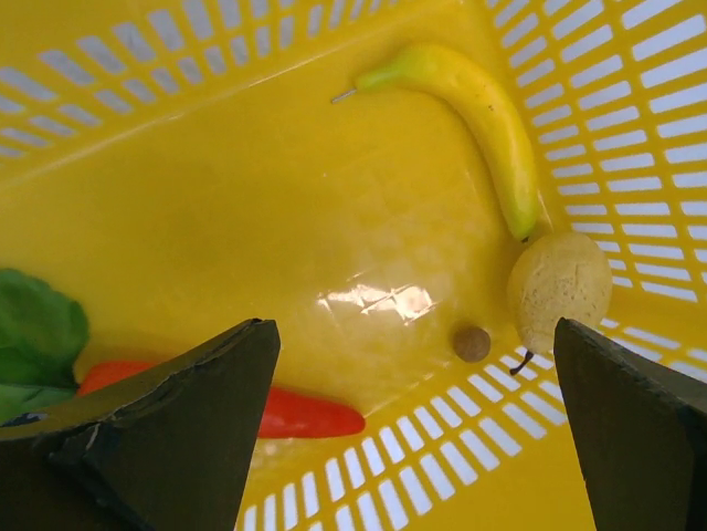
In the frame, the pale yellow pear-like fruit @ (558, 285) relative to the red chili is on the right.
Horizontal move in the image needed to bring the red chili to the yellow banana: right.
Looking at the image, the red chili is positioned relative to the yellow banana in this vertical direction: down.
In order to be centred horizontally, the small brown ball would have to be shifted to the left.
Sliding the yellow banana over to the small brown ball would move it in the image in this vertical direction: down.
